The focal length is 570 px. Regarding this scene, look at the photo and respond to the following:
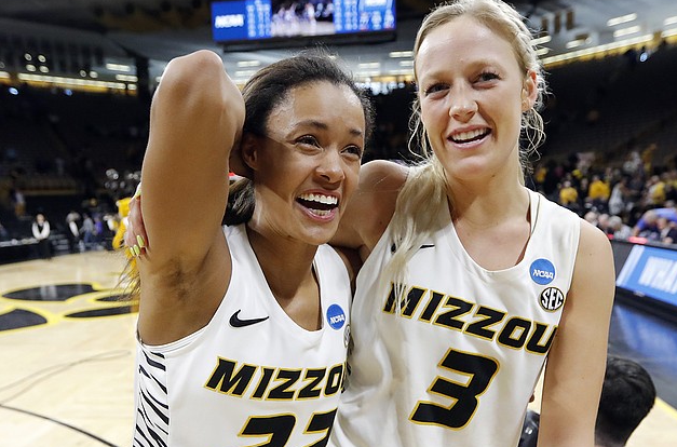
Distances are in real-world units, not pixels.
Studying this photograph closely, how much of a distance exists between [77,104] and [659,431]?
2284cm

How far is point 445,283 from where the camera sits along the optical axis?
119cm

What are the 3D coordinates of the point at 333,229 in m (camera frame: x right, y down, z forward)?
(-0.01, 0.01, 1.09)

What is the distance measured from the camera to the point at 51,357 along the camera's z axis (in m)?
5.26

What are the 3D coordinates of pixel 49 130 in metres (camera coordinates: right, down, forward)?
(-10.42, -3.35, 21.05)

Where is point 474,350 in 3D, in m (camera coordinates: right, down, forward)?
(0.28, 0.26, 1.15)

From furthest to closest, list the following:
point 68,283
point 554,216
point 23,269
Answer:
point 23,269, point 68,283, point 554,216

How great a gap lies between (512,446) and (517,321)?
11.1 inches

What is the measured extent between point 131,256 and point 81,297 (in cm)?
788

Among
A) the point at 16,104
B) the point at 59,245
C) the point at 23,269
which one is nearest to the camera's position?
the point at 23,269

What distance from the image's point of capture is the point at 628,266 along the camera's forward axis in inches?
267

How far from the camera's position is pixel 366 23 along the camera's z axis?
10.1 meters

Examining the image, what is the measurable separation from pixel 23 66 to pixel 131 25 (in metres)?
6.27

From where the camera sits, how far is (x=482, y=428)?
116cm

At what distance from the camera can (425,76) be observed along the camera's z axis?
3.91ft

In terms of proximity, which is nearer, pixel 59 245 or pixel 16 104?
pixel 59 245

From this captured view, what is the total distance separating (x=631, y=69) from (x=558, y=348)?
18.9 metres

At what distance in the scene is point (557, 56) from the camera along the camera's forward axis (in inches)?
737

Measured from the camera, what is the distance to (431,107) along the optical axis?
3.85 ft

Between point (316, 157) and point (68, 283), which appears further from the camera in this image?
point (68, 283)

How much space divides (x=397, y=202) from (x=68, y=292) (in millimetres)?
8644

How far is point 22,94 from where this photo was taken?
68.2 ft

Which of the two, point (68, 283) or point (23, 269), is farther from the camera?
point (23, 269)
